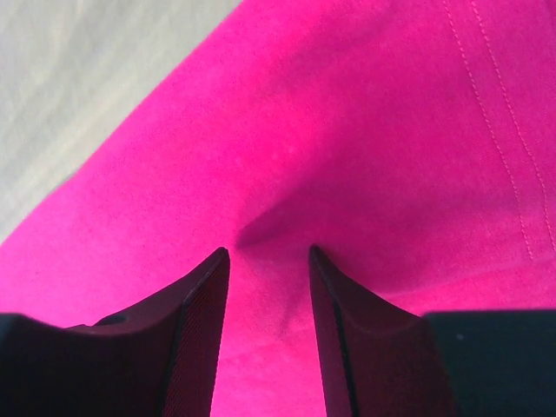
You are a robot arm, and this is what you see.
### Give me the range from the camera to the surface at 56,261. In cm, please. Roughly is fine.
20 cm

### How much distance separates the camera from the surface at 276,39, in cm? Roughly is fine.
12 cm

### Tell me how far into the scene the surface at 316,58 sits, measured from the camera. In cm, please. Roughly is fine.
12 cm

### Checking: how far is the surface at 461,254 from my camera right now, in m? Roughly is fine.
0.13 m

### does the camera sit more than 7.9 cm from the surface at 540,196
yes

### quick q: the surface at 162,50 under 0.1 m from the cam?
no

